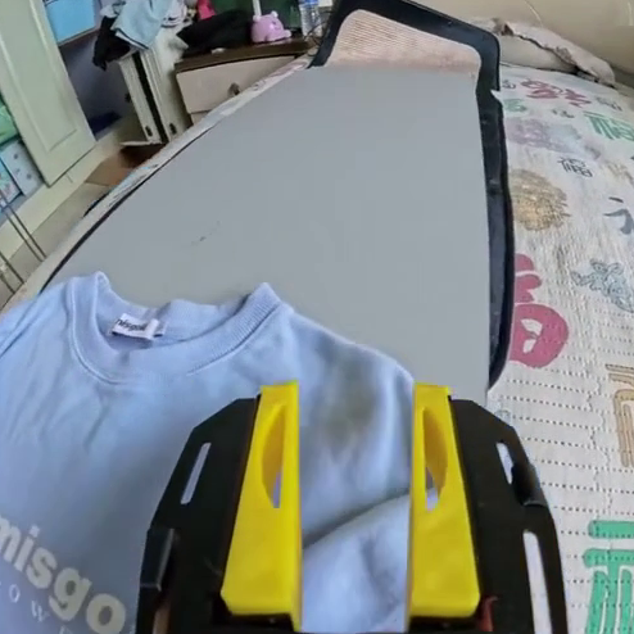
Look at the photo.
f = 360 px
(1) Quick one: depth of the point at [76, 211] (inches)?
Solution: 66.5
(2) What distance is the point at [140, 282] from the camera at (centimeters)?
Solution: 32.1
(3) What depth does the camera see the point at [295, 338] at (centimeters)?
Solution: 24.8
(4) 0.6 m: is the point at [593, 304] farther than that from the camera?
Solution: No
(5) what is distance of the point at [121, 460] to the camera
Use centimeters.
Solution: 20.2
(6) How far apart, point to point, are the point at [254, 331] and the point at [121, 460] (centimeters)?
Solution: 12.6
